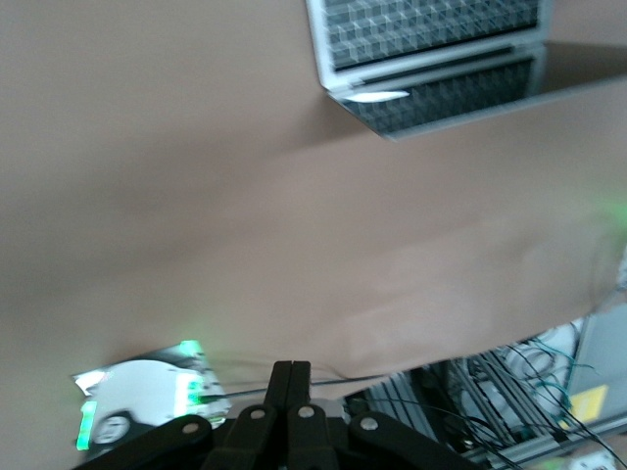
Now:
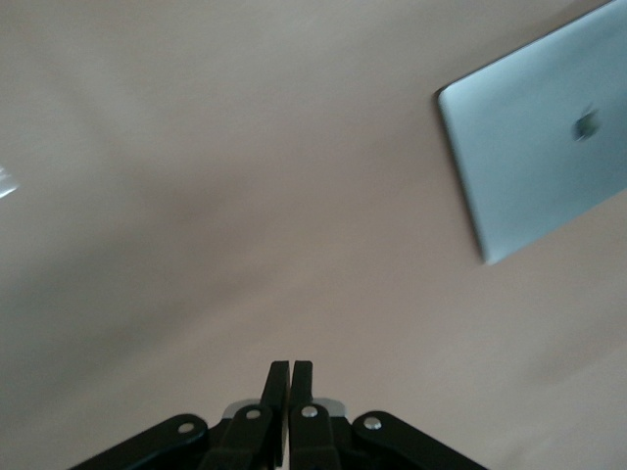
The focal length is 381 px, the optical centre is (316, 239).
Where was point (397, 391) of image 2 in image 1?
[220, 202]
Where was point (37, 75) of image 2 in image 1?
out of view
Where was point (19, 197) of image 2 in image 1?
out of view
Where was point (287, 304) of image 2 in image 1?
[107, 61]
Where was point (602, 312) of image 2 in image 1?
[438, 192]
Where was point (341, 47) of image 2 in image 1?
out of view
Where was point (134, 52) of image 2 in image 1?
out of view
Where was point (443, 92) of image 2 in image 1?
out of view
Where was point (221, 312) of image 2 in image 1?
[31, 44]
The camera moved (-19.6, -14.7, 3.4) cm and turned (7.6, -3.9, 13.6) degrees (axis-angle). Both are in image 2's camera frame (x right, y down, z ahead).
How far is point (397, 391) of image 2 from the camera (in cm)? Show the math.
Same point in image 1: (220, 202)
Lens distortion: small
Corrected for the turn = (220, 202) rotated by (-7.6, 3.9, -13.6) degrees = (247, 273)
Shift in x = 247 - 397 = -150 px
Pixels from centre = 247 - 316 = -69 px
Depth = (focal length * move right - pixels from centre * move ahead) / shift = (381 * (-19.6) - (-69) * 3.4) / (-150) = (-7467.6 - (-234.6)) / (-150) = -7233 / (-150) = 48.2 cm
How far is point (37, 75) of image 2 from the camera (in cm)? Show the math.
Same point in image 1: out of view, so can't triangulate
Depth by eye ~ 28.2 cm
